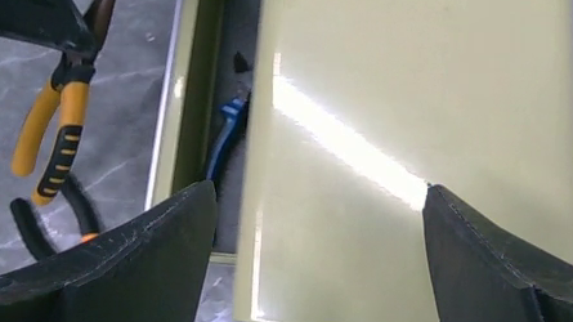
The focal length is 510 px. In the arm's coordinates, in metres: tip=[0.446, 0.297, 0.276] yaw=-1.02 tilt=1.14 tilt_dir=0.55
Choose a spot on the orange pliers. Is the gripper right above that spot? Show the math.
Orange pliers: at (65, 90)
Where the gripper would land: (325, 219)
Gap right in the picture ≈ -0.167 m
Gap up in the picture ≈ 0.087 m
Picture right, in the arm's axes = (cos(yaw), sin(yaw)) = (cos(-1.02), sin(-1.02)) = (0.523, -0.852)
Picture up, in the arm's axes = (-sin(yaw), cos(yaw)) = (0.852, 0.523)
Move = gap right × picture right + gap up × picture up = -0.167 × (0.523, -0.852) + 0.087 × (0.852, 0.523) = (-0.013, 0.188) m
New position = tip + move = (0.446, 0.297) + (-0.013, 0.188) = (0.433, 0.485) m
Length of the move = √((-0.013)² + 0.188²) = 0.188 m
Lined up (within 0.02 m)? 0.188 ≥ 0.02, so no
